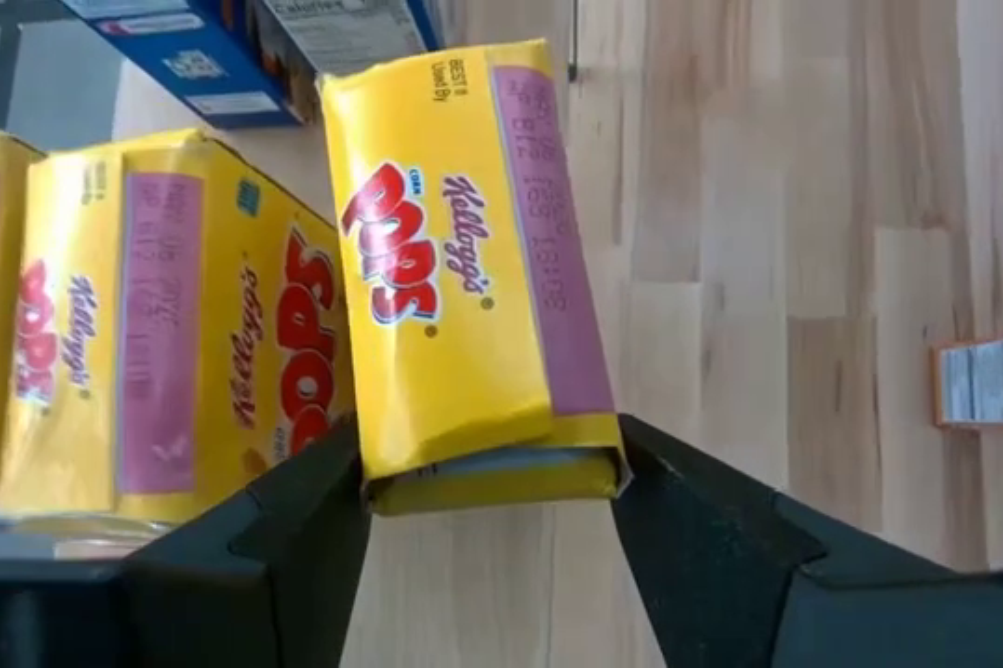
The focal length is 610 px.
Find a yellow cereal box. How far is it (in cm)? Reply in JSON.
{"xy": [490, 432], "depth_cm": 8.1}
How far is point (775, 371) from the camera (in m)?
0.33
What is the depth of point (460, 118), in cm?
9.3
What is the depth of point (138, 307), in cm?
10.3
